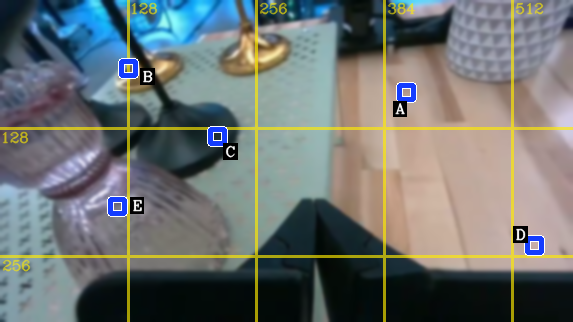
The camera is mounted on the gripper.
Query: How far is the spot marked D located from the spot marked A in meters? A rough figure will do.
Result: 0.26
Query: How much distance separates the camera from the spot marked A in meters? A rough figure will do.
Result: 0.44
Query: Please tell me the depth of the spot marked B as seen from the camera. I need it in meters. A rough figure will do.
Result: 0.29
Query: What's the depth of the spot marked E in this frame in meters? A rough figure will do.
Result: 0.12
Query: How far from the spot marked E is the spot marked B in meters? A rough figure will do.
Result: 0.23
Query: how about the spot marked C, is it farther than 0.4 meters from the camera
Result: Nope.
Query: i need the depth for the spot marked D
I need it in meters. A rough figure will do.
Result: 0.25
